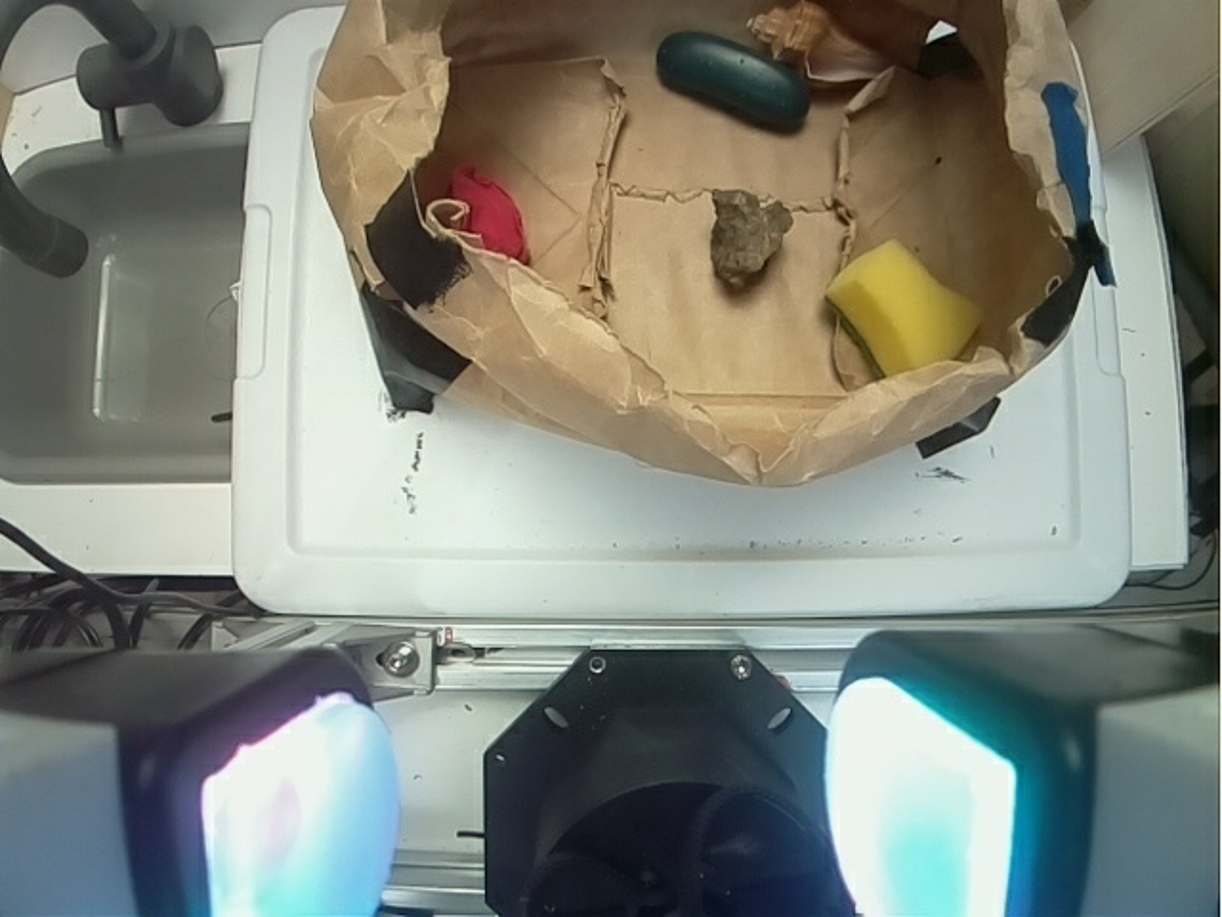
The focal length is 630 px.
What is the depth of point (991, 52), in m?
0.211
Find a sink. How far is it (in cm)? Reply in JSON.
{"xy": [113, 325], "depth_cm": 37.2}
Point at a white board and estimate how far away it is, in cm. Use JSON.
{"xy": [669, 537], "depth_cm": 27.5}
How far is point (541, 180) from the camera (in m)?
0.282
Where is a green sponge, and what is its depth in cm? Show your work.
Pixel: (904, 306)
Edge pixels: (862, 341), (940, 283)
Size in pixels = sqrt((940 - 862)^2 + (341 - 283)^2) = 97 px
Actual size ≈ 3.6 cm
Depth = focal length * actual size / size in pixels = 630 * 3.6 / 97 = 23.4 cm
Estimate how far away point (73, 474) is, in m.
0.310
